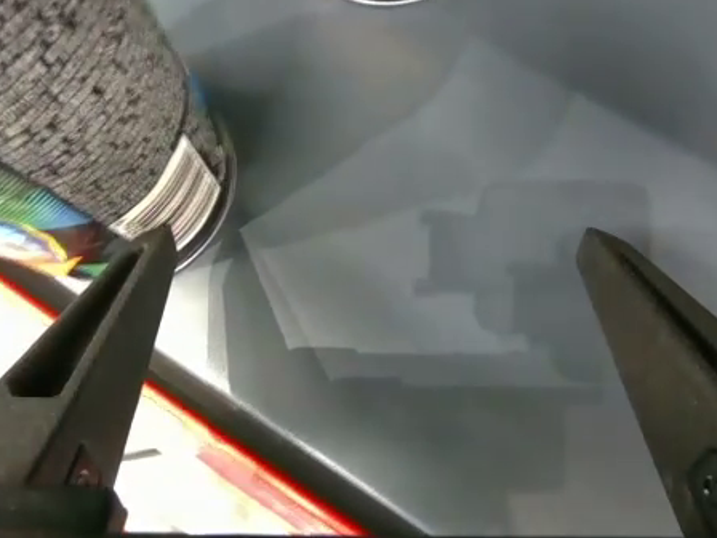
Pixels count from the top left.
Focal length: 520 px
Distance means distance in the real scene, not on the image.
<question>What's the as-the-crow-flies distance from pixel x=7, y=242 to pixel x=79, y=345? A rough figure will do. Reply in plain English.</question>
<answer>From pixel x=7, y=242 to pixel x=79, y=345 it is 35 millimeters.</answer>
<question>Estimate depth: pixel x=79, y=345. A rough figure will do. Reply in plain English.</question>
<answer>The camera is separated from pixel x=79, y=345 by 87 millimeters.</answer>
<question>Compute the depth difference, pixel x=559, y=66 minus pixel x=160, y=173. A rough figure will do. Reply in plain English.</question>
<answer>The difference in camera distance, pixel x=559, y=66 minus pixel x=160, y=173, is 50 millimeters.</answer>
